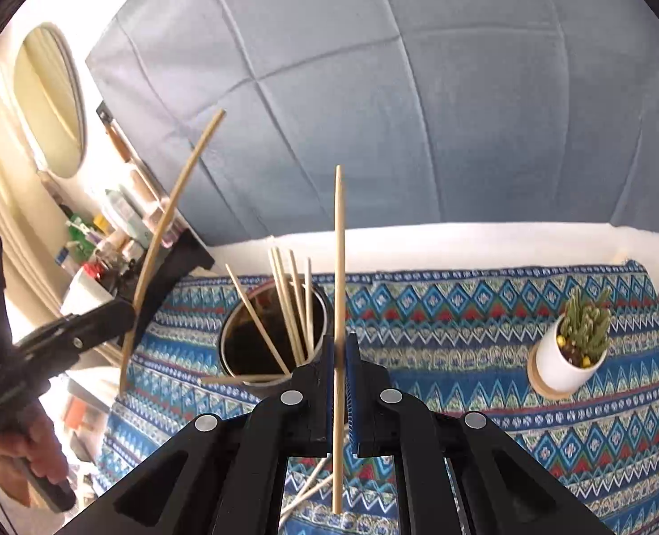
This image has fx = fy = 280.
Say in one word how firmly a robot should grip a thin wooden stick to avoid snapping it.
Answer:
Gently
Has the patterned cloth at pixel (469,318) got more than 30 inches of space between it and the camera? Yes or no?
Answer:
no
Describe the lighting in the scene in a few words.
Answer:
Bright, with a glare at left
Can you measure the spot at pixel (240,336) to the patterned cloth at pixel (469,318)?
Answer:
Around 11.0 inches, point to point.
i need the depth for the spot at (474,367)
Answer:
Depth: 11.0 inches.
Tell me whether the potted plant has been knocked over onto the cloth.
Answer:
No, the potted plant is standing on its base.
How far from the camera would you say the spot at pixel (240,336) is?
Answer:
9.7 inches from the camera.
